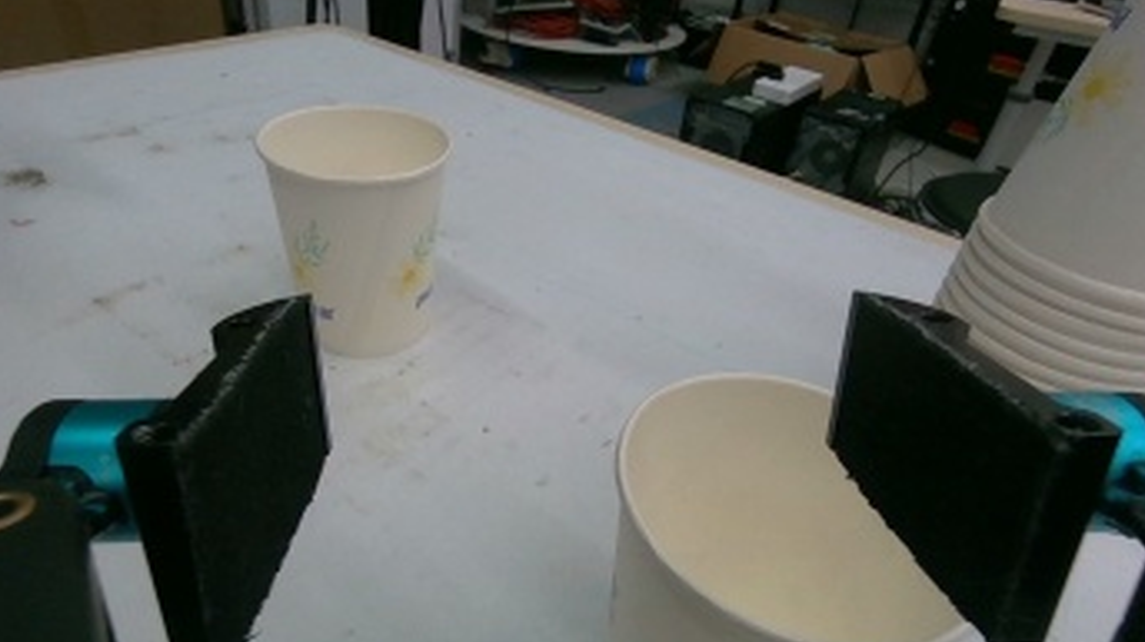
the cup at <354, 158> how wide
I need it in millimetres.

Just about 53mm.

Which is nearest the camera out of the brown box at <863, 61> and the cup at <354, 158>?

the cup

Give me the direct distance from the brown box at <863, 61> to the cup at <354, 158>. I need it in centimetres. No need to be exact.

They're about 251cm apart.

